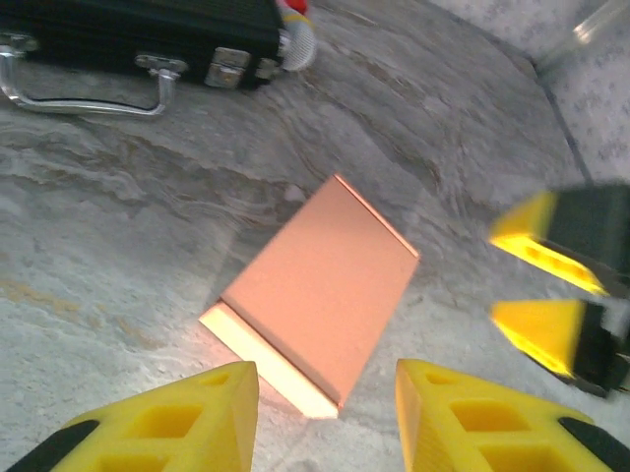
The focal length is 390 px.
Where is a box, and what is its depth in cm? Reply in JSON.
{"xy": [307, 312], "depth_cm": 25.1}
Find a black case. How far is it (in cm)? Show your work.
Location: (230, 41)
Endpoints: (37, 44), (286, 44)
Apparent size = 286 - 37 = 249 px
True size: about 17.4 cm
Distance from the camera = focal length * true size / apparent size = 390 * 17.4 / 249 = 27.3 cm
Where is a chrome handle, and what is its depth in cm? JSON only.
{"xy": [167, 69], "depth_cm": 29.0}
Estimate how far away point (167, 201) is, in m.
0.280
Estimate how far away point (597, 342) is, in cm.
26.5
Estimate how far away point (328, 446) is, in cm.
26.5
